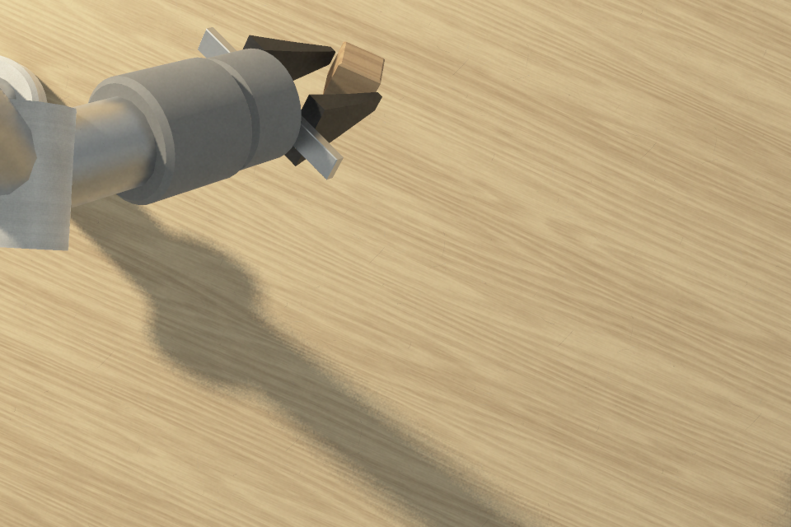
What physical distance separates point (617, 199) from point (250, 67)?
19.26 inches

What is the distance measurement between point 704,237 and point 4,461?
59.5 centimetres

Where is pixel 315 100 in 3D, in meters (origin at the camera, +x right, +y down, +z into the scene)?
(-0.042, -0.087, 0.740)

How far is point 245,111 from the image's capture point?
27.52 inches

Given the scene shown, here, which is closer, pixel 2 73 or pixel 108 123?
pixel 108 123

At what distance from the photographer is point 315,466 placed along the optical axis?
1.133m

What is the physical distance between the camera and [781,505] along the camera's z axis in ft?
3.716

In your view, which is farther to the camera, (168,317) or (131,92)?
(168,317)

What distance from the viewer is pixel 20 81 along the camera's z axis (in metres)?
1.097

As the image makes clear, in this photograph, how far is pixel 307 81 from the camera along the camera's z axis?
3.713 ft

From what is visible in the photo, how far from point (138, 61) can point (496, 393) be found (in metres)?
0.395

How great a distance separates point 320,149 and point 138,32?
44.6 cm

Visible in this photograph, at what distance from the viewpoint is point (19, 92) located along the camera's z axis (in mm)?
1097

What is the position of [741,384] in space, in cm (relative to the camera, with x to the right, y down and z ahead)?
(28.0, 9.8, 113.2)

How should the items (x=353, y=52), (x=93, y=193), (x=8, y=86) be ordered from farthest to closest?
(x=8, y=86), (x=353, y=52), (x=93, y=193)

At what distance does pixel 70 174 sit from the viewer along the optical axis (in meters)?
0.627

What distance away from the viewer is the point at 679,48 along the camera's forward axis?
3.712 feet
